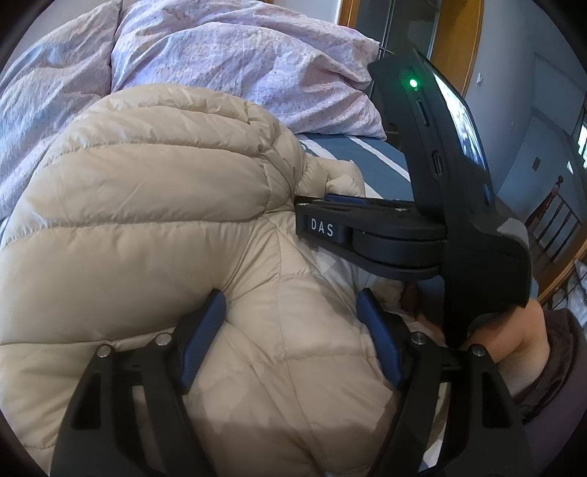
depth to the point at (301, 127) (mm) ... 379
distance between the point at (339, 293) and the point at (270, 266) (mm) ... 40
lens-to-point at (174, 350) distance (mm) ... 67
